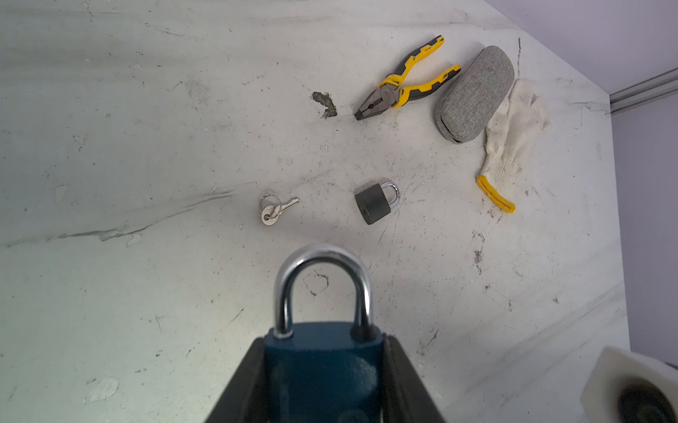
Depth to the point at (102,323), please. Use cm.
It's 18.7 cm away.
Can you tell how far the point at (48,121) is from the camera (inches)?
The camera is 7.3 in from the point at (48,121).
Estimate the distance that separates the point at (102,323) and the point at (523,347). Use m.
It's about 0.443 m.
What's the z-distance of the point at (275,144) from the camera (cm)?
The point at (275,144) sits about 25.6 cm away.
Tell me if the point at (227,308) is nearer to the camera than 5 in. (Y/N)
N.
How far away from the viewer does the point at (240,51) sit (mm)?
It's 252 mm away.
